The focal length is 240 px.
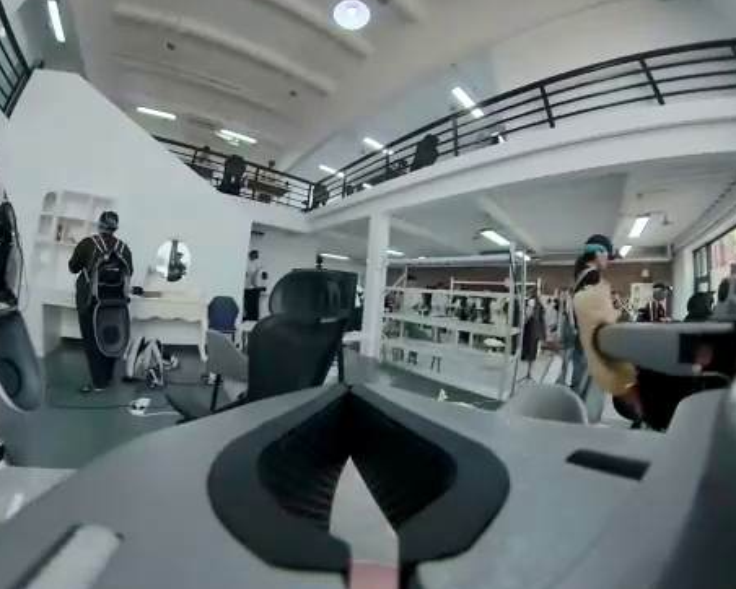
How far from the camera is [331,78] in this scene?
4552 millimetres

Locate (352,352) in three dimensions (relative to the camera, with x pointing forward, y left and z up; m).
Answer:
(4.205, 0.260, -1.001)

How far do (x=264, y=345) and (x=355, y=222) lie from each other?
4246 millimetres

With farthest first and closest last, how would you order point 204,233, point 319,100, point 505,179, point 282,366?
point 319,100 > point 204,233 > point 505,179 > point 282,366

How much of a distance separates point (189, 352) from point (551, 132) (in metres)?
4.870

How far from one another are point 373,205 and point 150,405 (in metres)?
3.988

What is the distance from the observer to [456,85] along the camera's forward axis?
367.2 centimetres

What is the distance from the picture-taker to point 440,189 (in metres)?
3.132

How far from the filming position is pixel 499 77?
113.44 inches

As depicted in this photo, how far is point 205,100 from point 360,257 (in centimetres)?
579.4

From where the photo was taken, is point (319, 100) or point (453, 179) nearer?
point (453, 179)

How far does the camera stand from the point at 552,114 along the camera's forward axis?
2.255 m

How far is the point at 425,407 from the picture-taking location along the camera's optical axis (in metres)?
0.083

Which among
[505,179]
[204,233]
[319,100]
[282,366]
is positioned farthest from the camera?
[319,100]

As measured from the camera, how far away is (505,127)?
106.52 inches

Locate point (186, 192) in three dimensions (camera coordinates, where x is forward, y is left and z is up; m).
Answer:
(2.606, 2.421, 1.319)

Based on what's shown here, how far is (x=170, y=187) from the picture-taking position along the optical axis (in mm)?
2431

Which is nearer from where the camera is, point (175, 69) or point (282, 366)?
point (282, 366)

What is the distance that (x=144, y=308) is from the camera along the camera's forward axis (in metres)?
2.175

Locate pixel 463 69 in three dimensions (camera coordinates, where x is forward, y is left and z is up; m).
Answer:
(3.284, -1.842, 4.057)

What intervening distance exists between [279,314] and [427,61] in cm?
535.7

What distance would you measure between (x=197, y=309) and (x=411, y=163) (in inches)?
153.73
